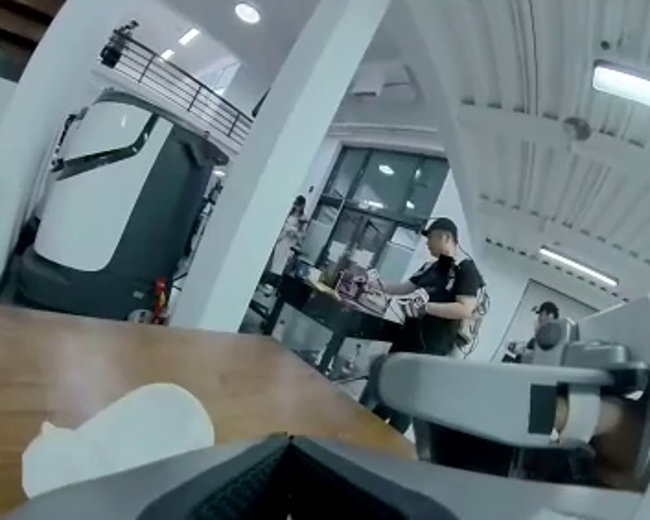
Please compute the straight-line distance between the person @ (446, 288) and point (135, 120). Use m. Leave out the unit.
Answer:
1.925
